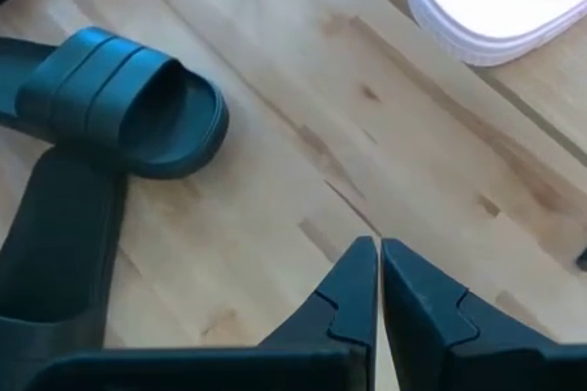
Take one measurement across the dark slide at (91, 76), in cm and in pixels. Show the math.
Physical size ~ 10.0 cm
Endpoints: (66, 144), (108, 32)
Size in the image = sqrt((108 - 66)**2 + (144 - 32)**2) = 120 px
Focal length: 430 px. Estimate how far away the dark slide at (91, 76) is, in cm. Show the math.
Distance = focal length * physical size / size in the image = 430 * 10.0 / 120 = 35.8 cm
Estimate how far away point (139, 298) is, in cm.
36.6
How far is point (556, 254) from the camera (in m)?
0.342
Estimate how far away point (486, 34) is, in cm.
20.1
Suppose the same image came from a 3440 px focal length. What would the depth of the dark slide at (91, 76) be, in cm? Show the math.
Distance = focal length * physical size / size in the image = 3440 * 10.0 / 120 = 286.7 cm
